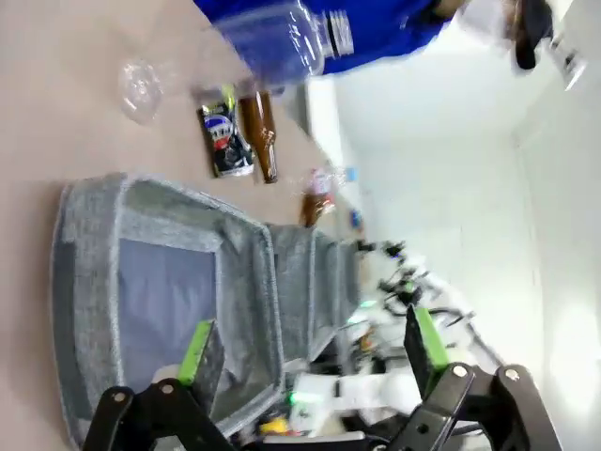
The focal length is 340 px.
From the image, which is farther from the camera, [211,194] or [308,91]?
[308,91]

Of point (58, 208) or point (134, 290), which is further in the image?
point (134, 290)

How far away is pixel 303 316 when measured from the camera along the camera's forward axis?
1.663ft

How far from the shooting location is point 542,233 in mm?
3062

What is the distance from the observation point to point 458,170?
351.3 cm

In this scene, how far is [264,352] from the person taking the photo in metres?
0.439

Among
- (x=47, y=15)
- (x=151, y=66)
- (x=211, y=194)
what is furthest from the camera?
(x=211, y=194)

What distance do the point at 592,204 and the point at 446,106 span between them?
5.710 ft

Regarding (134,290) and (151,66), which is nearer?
(134,290)

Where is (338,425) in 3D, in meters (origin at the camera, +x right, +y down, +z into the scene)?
(0.145, 0.743, 1.154)

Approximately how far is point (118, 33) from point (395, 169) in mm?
3727

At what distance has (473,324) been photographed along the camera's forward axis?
3.413ft

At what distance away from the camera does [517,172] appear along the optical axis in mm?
3265

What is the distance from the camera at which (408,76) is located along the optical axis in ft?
9.008

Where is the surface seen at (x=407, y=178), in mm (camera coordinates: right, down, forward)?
(1203, -582, 3706)

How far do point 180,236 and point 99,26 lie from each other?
249mm

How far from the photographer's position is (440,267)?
3.554 meters

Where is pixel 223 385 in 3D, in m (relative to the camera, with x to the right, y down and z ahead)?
(-0.100, 0.203, 0.407)

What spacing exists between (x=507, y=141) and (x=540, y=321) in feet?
6.820

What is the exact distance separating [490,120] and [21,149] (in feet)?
12.816

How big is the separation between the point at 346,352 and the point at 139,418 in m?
2.166

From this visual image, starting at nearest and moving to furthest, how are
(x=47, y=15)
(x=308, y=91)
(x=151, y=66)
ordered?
(x=47, y=15) → (x=151, y=66) → (x=308, y=91)

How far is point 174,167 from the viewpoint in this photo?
0.385m
